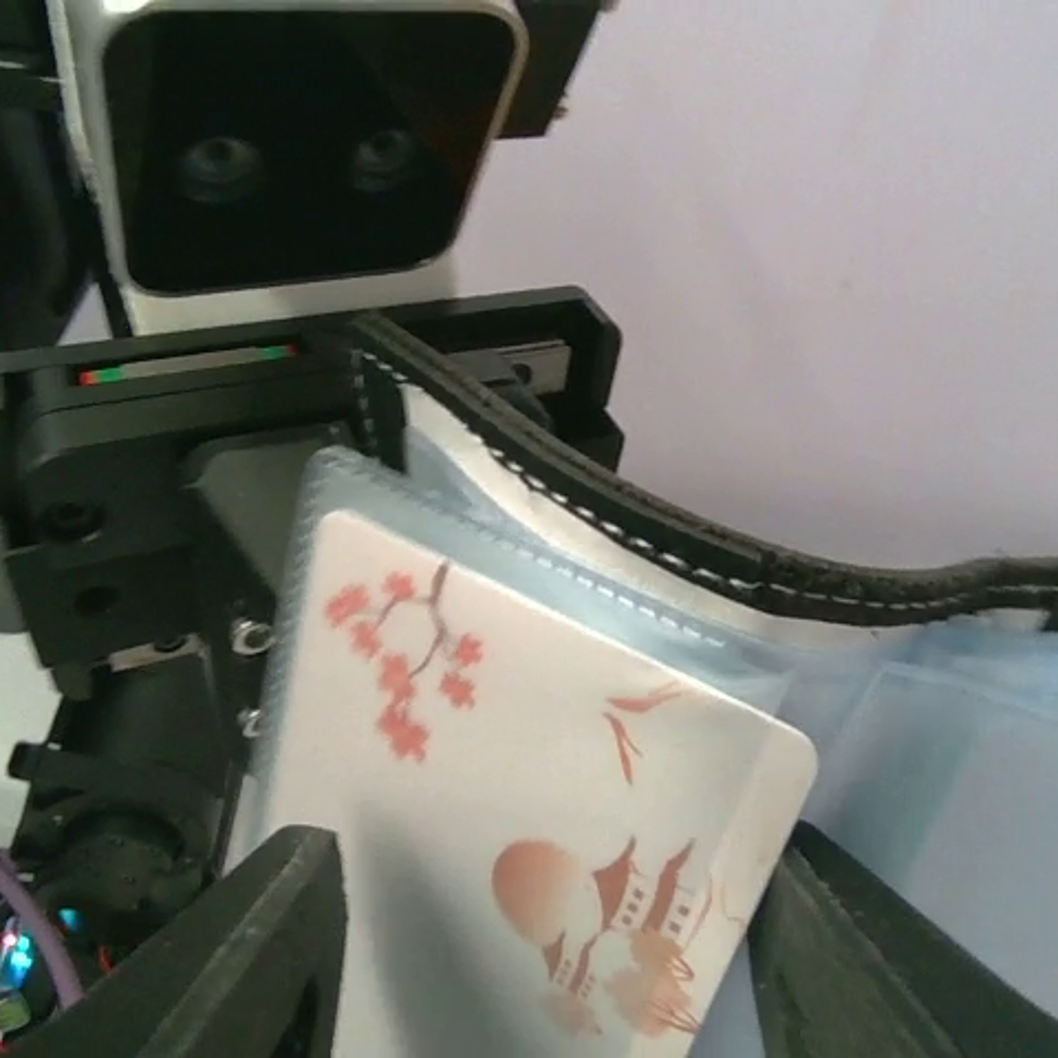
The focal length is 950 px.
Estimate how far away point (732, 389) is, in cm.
61.9
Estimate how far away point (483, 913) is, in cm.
9.0
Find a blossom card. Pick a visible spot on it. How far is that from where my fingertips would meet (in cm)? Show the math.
Where the fingertips would meet: at (556, 874), depth ≈ 9.5 cm
Blossom card: at (547, 818), depth ≈ 8.5 cm
Forward = object depth - fingertip depth = 8.5 - 9.5 = -1.0 cm
Right of the fingertips ≈ -0.1 cm
Down from the fingertips ≈ -0.9 cm
Straight-line distance = √(forward² + right² + down²) = √((-1.0)² + (-0.1)² + (-0.9)²) = 1.3 cm
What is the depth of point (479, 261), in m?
0.552
